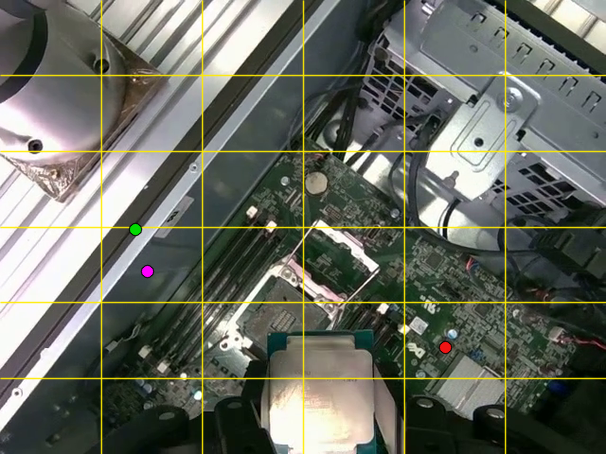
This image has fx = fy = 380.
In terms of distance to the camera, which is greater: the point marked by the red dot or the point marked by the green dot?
The point marked by the red dot.
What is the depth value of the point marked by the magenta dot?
9.7 in.
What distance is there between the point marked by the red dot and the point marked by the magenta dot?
9.7 in.
